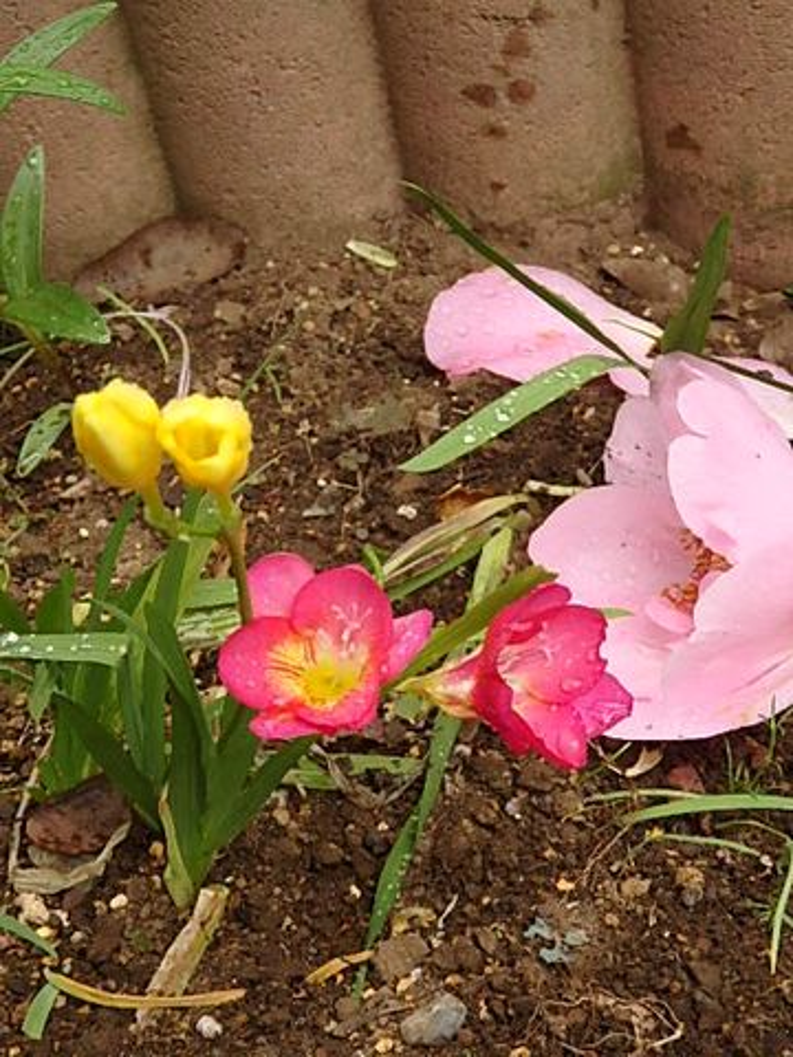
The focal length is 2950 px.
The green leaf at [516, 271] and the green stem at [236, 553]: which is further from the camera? The more distant is the green leaf.
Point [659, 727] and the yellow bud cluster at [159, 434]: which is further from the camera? The more distant is point [659, 727].
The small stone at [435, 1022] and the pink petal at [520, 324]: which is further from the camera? The more distant is the pink petal.
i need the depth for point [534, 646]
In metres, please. That's 0.713 m.
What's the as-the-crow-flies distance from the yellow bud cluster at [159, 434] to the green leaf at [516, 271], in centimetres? The distance is about 20.8 cm.
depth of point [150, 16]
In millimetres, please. Roughly 955 mm.
